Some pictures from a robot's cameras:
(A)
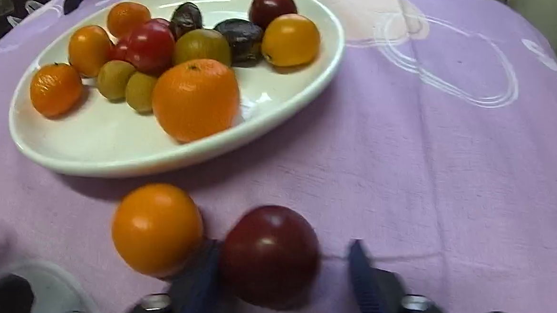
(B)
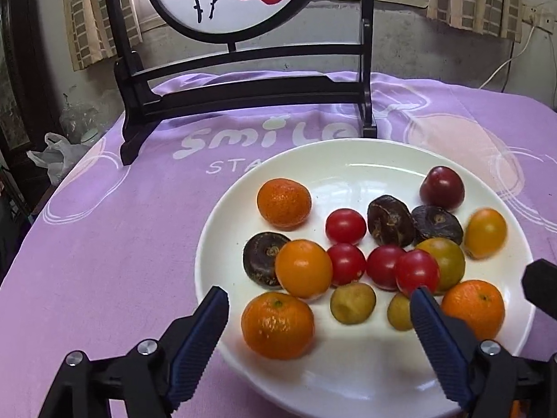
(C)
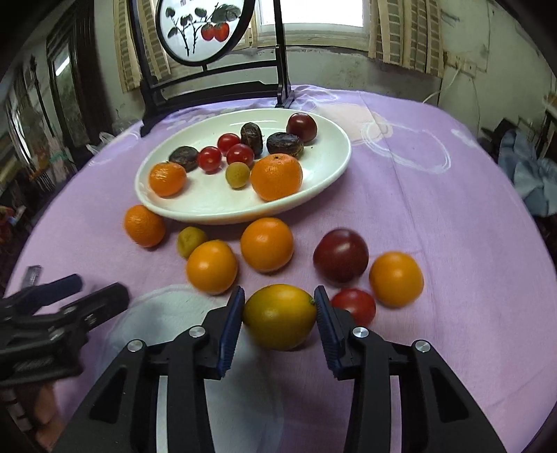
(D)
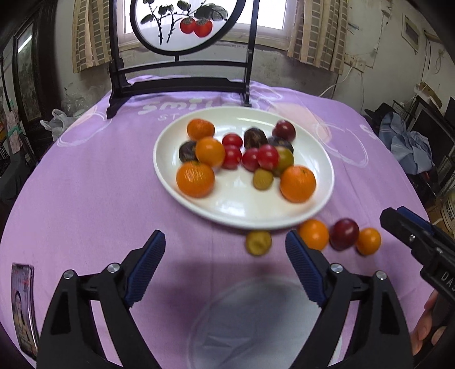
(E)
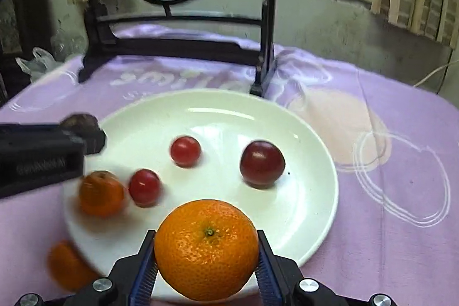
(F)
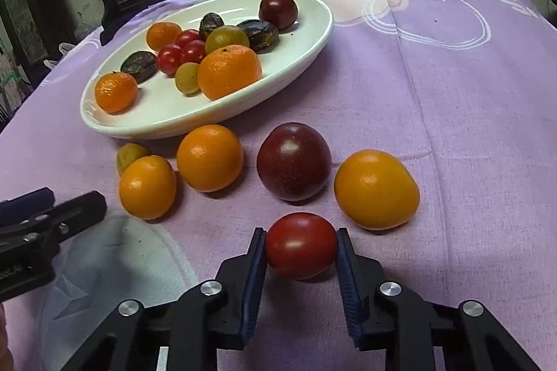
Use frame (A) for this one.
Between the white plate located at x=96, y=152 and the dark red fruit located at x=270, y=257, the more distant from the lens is the white plate.
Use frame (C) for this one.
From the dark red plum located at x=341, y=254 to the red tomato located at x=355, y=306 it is 33 mm.
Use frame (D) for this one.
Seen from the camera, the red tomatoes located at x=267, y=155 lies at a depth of 192 mm.
